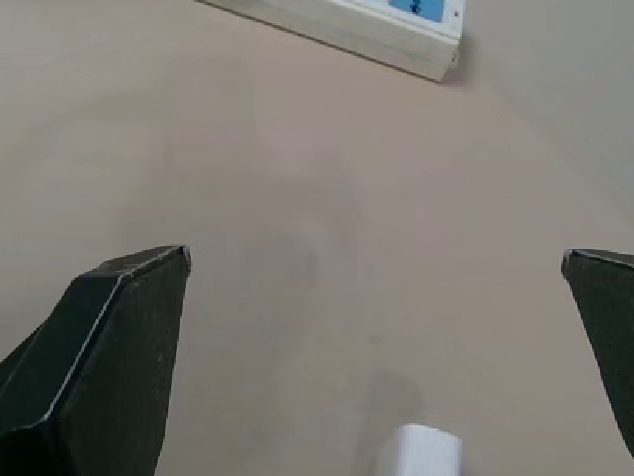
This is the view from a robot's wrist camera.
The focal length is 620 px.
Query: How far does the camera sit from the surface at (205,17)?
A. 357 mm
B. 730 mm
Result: A
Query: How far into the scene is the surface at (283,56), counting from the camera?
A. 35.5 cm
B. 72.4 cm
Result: A
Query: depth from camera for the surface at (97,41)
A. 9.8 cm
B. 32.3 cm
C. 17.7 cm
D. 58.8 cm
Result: B
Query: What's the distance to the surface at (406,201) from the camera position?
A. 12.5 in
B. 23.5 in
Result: A
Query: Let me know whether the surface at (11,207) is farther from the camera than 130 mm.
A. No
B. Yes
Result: B
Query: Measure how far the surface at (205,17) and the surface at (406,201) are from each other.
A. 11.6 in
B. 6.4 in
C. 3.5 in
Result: B
